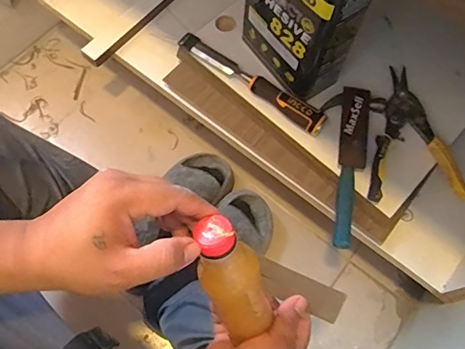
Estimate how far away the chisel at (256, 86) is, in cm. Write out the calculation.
Endpoints: (179, 40), (321, 126)
Real span ~ 26.4 cm
Span in the image = sqrt((321 - 179)**2 + (126 - 40)**2) = 166 px
Focal length ~ 440 px
Distance from the camera = focal length * real span / span in the image = 440 * 26.4 / 166 = 70.0 cm
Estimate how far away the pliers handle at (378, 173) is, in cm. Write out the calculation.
Endpoints: (383, 134), (374, 202)
Real span ~ 10.1 cm
Span in the image = sqrt((383 - 374)**2 + (202 - 134)**2) = 69 px
Distance from the camera = focal length * real span / span in the image = 440 * 10.1 / 69 = 64.4 cm
